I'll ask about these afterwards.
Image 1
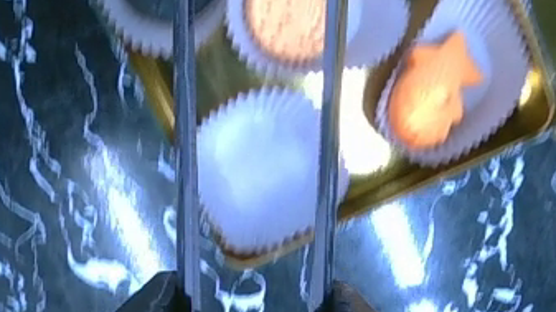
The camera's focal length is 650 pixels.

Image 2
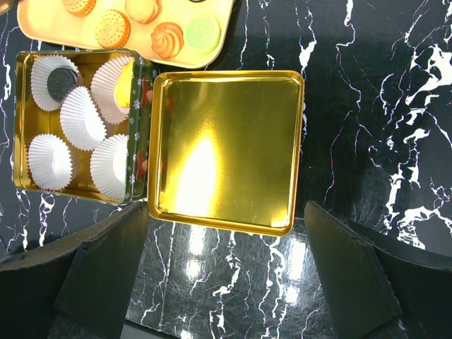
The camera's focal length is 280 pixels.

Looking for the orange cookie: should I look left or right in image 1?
right

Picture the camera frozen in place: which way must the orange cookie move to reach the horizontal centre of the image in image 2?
right

